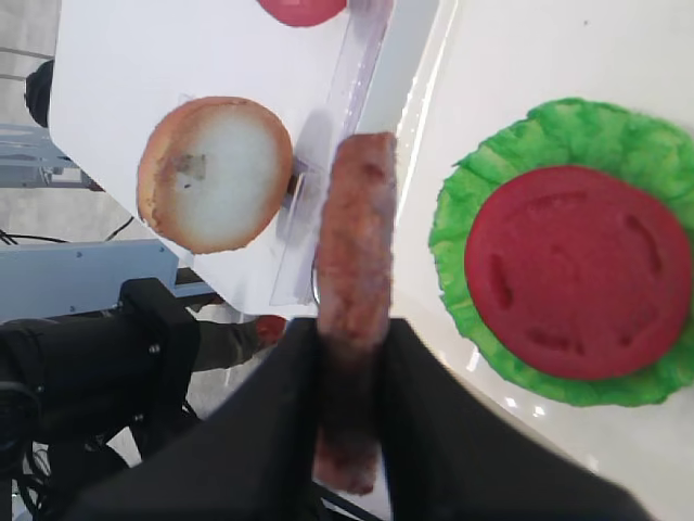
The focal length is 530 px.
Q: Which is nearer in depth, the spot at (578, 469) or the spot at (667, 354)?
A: spot at (578, 469)
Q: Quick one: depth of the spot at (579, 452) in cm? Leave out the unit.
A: 24
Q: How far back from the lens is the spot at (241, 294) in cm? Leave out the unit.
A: 40
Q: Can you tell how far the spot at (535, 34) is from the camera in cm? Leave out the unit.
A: 24
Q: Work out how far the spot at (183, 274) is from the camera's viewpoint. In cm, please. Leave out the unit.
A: 108
